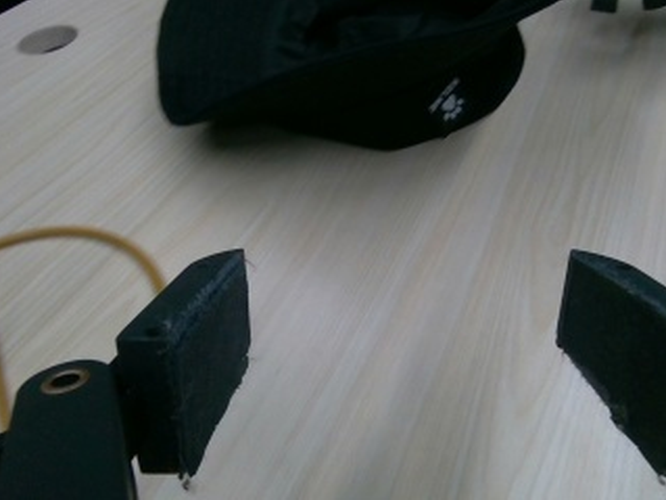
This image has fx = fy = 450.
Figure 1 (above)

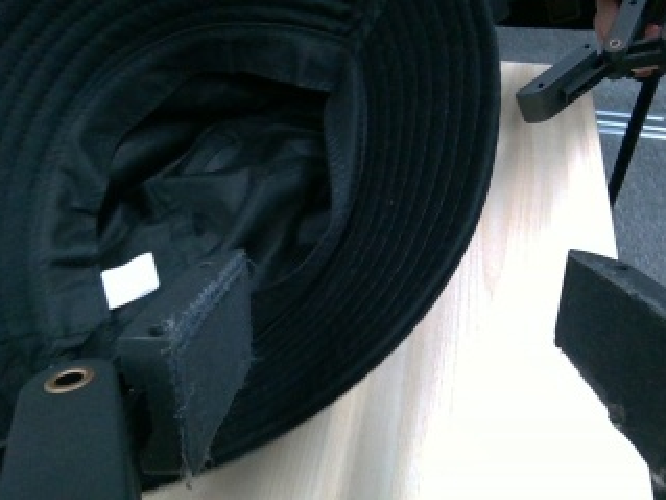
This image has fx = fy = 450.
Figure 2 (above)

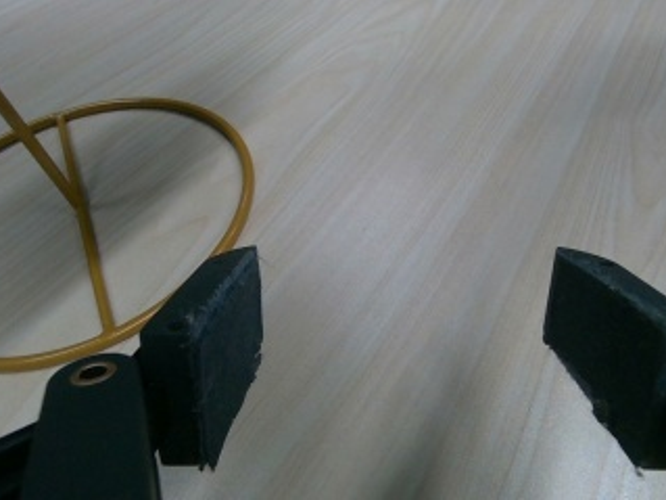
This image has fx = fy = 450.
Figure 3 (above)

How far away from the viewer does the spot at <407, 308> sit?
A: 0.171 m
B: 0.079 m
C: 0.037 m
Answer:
A
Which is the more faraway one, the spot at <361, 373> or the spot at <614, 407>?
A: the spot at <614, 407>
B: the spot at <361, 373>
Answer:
B
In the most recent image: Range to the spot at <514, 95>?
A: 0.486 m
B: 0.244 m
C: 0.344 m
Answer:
B
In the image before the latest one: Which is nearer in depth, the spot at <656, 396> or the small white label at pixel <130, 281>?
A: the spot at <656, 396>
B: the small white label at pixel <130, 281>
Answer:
A
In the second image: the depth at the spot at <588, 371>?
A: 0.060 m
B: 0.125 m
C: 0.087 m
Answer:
C
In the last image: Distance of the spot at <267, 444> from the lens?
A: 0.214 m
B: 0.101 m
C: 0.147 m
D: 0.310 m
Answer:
C
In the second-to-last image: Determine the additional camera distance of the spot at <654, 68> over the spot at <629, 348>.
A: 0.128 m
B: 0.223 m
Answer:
A
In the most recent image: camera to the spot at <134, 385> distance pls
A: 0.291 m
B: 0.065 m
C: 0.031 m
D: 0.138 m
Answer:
B
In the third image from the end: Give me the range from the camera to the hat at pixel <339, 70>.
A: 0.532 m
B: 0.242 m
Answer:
B
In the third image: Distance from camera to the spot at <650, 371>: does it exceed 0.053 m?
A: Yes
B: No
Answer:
A
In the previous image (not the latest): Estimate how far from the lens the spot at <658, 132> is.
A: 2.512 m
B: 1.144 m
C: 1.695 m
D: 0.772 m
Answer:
B
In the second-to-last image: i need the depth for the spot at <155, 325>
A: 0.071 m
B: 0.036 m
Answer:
A
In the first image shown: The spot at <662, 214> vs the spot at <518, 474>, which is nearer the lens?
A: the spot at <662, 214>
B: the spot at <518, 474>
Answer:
B
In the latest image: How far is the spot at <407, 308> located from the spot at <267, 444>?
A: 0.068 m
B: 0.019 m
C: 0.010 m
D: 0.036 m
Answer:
A
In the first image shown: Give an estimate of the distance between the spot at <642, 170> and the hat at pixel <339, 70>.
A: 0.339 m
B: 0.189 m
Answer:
B
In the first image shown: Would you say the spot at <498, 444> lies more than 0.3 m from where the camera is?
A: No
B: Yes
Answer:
A
